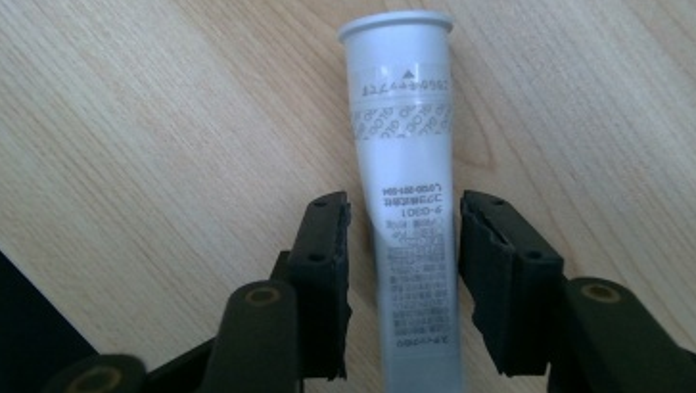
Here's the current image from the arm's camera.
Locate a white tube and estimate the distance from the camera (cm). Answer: (405, 217), 9.6 centimetres
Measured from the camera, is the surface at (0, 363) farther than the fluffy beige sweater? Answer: no fluffy beige sweater visible
